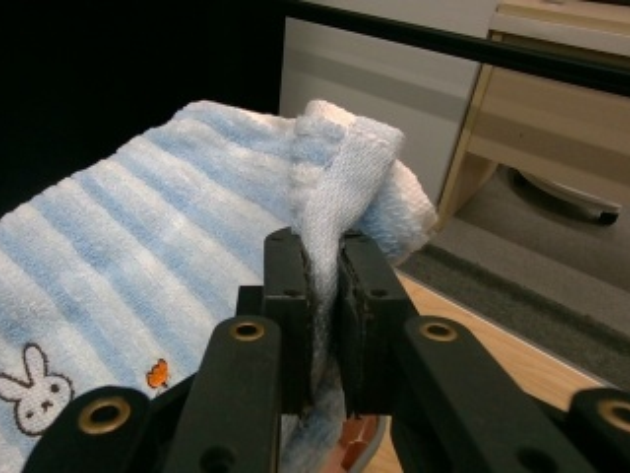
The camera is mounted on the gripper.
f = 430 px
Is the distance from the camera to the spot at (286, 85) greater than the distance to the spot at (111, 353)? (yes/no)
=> yes
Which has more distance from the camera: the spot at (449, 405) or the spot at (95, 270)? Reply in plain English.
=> The spot at (95, 270), I'd say.
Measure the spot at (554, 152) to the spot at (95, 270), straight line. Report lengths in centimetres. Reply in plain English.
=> Best guess: 133.2 cm.
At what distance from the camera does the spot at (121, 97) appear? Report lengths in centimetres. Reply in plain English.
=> Depth: 136.0 cm.
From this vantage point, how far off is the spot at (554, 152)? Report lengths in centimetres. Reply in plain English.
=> Maybe 123.2 cm.
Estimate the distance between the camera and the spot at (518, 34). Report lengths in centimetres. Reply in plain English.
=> About 114.3 cm.
